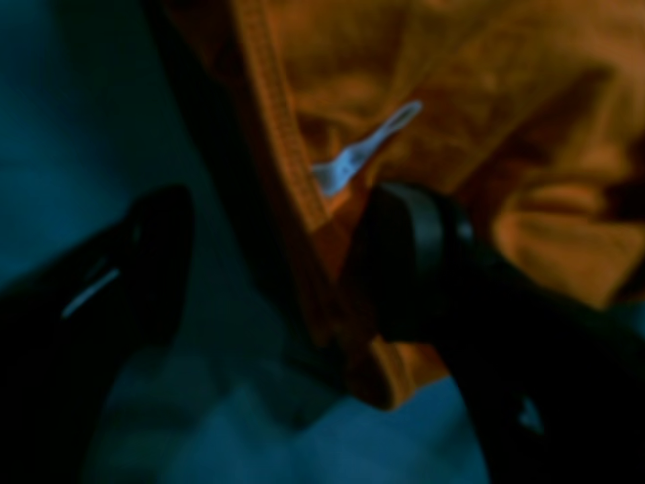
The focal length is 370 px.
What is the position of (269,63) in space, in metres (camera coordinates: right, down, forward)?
(-0.013, -0.043, 0.088)

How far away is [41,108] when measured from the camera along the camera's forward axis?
0.10 metres

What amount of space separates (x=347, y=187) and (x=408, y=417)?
111 millimetres

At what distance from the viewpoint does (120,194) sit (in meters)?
0.11

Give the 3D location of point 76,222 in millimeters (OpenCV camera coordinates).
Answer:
(-73, -6, 102)

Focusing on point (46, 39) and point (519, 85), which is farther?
point (519, 85)

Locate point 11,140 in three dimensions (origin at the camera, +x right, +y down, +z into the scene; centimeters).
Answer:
(-8.7, -2.8, 9.4)

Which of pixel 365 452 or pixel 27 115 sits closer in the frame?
pixel 27 115

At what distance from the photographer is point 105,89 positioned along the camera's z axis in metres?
0.10

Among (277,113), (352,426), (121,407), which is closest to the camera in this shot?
(277,113)

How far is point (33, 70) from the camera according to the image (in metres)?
0.10

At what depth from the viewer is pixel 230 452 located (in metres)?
0.13

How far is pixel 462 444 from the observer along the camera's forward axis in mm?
176

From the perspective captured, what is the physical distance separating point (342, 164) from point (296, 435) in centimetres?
10.5

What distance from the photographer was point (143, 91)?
0.347 feet

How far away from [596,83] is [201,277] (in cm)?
15.5

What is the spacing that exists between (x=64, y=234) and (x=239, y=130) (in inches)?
2.42

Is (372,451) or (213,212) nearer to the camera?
(213,212)

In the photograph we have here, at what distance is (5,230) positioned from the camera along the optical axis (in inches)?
3.77

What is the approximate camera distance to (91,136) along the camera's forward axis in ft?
0.33

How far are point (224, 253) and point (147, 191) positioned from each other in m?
0.03

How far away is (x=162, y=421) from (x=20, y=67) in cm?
11.6

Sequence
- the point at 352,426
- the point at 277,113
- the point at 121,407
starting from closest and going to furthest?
1. the point at 277,113
2. the point at 121,407
3. the point at 352,426
